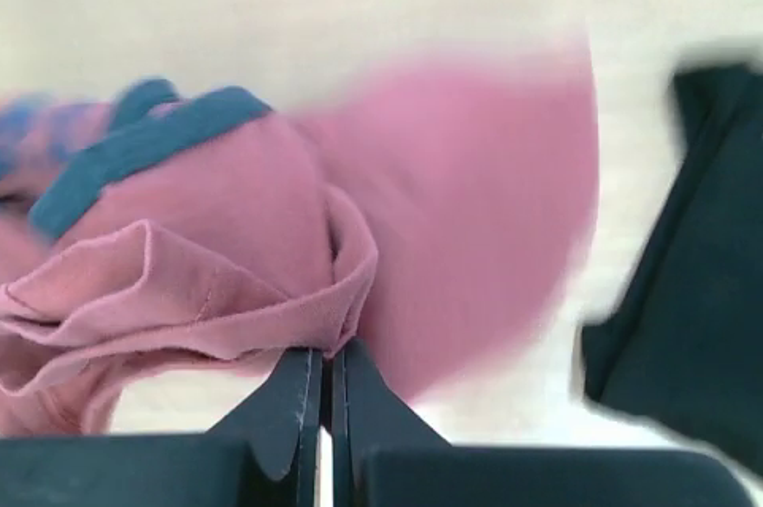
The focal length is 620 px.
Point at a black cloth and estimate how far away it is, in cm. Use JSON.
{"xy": [720, 347], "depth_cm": 34.6}
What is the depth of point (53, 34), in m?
0.485
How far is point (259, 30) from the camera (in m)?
0.458
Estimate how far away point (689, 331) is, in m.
0.352
